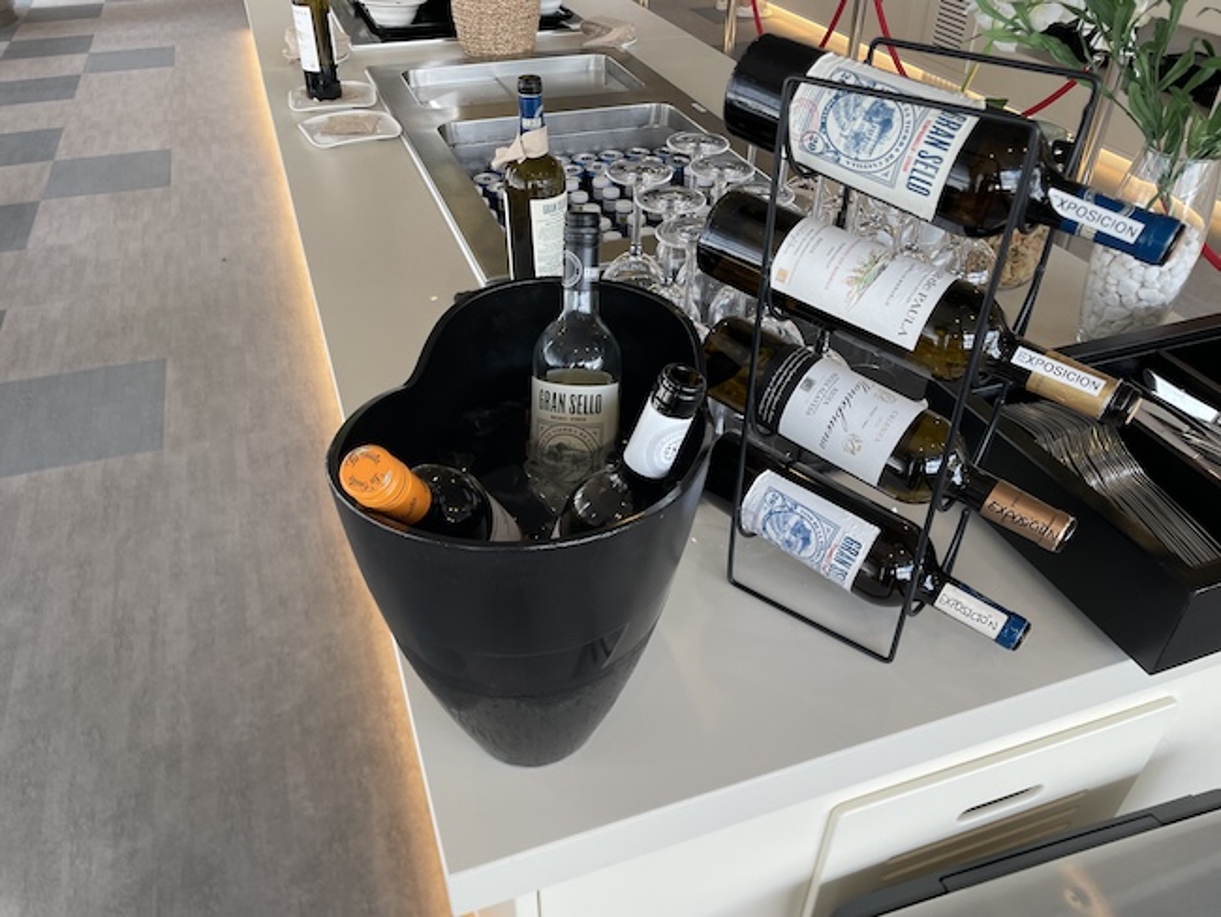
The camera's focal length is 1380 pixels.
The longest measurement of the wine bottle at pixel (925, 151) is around 11.6 in.
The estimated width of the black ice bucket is 8.0 in.
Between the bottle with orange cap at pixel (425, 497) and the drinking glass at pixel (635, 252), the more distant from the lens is the drinking glass.
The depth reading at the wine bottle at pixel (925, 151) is 32.6 in.
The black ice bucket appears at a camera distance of 29.8 in.
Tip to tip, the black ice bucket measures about 11.3 in.
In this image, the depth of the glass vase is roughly 50.8 in.
